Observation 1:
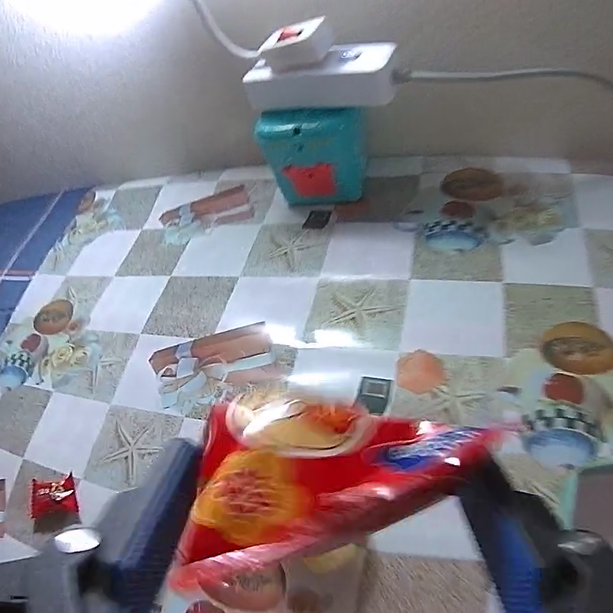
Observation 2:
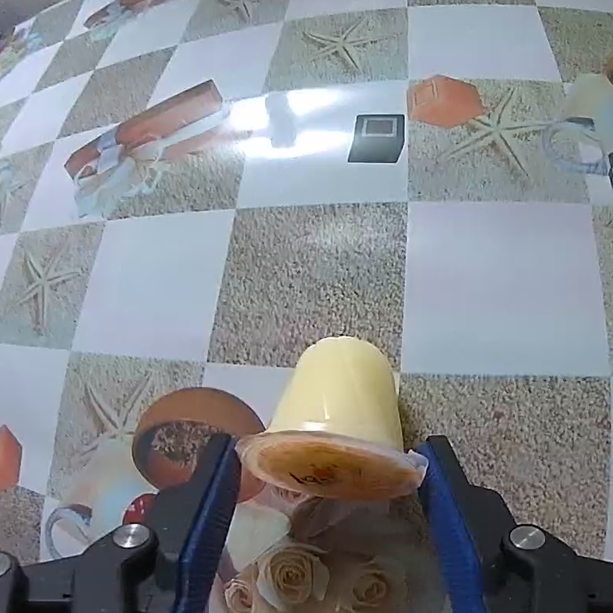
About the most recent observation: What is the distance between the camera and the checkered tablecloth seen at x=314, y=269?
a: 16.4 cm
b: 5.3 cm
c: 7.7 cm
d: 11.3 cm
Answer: a
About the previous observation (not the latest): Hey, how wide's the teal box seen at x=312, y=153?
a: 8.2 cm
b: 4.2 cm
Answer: a
